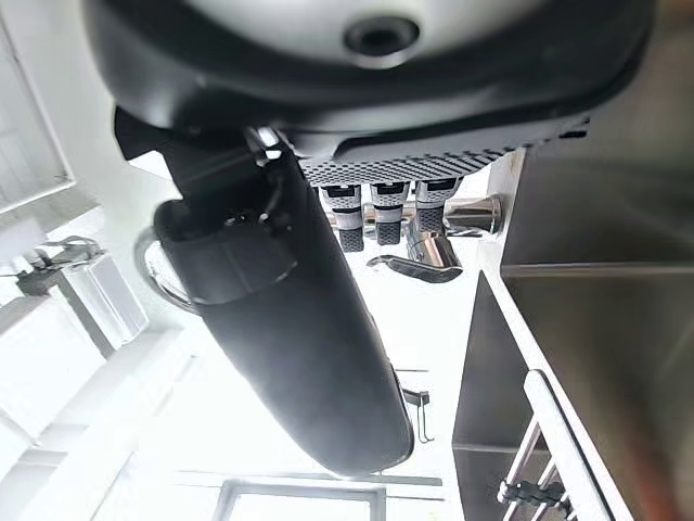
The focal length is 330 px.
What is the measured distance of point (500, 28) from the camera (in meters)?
0.04

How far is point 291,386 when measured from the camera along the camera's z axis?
6.8cm

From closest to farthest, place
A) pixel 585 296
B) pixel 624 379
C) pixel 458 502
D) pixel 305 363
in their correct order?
1. pixel 305 363
2. pixel 624 379
3. pixel 585 296
4. pixel 458 502

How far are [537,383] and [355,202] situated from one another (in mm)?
202

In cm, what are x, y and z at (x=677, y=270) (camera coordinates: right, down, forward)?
(33.8, 0.0, 33.3)

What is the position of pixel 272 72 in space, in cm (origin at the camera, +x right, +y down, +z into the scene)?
(-1.0, -2.7, 4.4)

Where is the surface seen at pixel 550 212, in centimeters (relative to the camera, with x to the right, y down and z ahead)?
(19.8, -5.7, 32.0)

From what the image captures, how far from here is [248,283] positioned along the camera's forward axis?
0.186 ft

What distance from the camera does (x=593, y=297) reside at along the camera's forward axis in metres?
0.33

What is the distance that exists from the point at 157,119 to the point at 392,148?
38 mm

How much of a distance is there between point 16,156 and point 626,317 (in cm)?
235.1

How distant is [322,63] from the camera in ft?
0.14

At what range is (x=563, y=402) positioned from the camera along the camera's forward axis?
222 mm

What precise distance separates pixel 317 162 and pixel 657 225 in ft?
1.29

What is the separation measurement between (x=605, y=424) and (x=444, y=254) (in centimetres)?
16.0

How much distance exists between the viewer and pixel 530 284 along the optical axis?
1.133 ft

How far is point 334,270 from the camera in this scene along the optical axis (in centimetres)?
6.3

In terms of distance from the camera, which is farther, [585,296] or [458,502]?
[458,502]

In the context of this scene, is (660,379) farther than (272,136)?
Yes

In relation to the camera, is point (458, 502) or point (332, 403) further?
point (458, 502)

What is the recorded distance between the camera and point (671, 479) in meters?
0.19

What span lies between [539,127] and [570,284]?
1.147 ft

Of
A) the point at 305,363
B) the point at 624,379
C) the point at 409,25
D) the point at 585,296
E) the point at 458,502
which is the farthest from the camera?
the point at 458,502
